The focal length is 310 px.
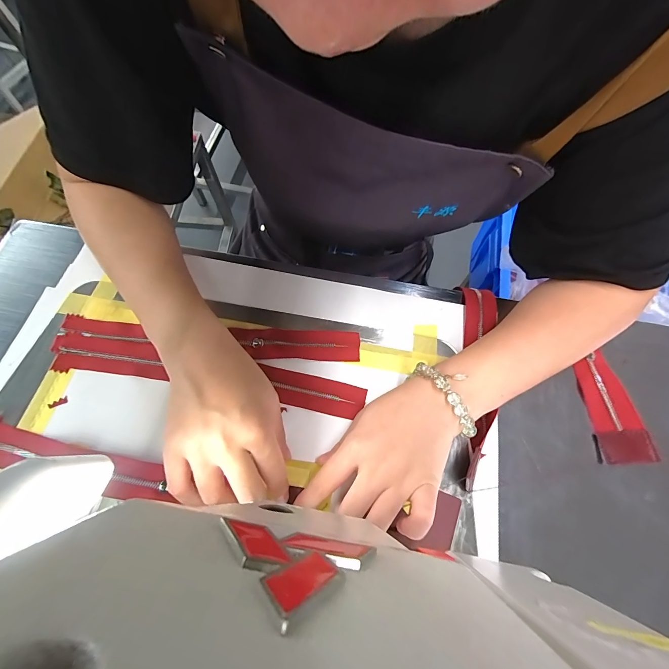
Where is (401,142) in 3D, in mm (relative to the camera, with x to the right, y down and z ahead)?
(42, -120, 191)

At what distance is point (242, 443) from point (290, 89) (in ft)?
0.72

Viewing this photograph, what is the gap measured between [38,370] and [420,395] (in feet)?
1.15

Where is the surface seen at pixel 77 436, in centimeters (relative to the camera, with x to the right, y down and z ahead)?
(-22.1, 8.8, 26.3)

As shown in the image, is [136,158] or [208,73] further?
[136,158]

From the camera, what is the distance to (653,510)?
25.5 cm

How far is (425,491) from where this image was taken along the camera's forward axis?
0.21 metres

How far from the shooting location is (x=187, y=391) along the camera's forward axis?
0.21 metres

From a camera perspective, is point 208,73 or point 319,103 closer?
point 319,103

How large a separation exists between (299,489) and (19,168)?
0.87 m

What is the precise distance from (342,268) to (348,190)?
0.17 meters

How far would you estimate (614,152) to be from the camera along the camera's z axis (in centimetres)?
18.5

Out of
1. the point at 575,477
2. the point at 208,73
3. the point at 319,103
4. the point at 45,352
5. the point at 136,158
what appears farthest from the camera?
the point at 45,352

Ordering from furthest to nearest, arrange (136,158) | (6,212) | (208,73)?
(6,212) → (136,158) → (208,73)

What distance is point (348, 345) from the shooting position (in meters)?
0.30

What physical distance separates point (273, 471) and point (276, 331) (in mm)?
134

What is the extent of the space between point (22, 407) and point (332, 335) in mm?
287

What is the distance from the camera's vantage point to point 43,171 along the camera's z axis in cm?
67.4

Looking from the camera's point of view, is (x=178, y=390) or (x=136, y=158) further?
(x=136, y=158)

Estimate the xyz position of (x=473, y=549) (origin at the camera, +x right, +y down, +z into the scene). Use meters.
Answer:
(0.108, 0.166, 0.236)

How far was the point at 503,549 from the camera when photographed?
0.24 metres

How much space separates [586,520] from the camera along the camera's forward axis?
25.2 cm

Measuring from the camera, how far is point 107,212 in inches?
10.10
